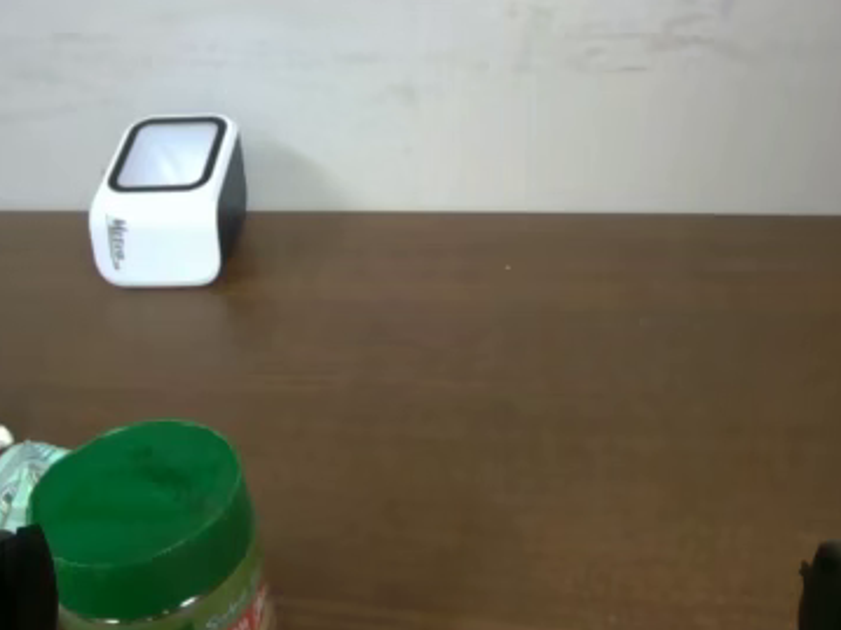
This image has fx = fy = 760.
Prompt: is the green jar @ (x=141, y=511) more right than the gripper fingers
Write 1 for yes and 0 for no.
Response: 0

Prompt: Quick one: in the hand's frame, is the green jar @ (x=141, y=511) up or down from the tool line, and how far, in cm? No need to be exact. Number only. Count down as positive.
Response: 8

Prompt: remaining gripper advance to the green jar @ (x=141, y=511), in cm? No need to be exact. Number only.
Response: 11

